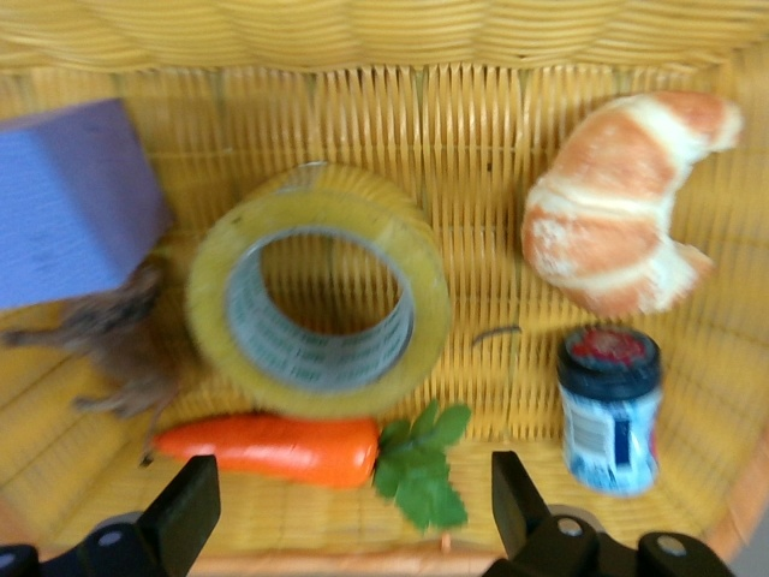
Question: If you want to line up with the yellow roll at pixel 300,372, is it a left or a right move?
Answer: Left, judging by the image.

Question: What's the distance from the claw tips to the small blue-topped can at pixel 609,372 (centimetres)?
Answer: Estimated at 13.1 cm.

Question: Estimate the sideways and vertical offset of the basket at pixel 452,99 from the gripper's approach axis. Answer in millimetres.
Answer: It's 39 mm right and 136 mm up.

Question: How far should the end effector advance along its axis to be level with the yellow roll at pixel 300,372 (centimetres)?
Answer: Something like 6.0 cm.

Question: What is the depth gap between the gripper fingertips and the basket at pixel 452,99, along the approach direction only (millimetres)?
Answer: Roughly 49 mm.

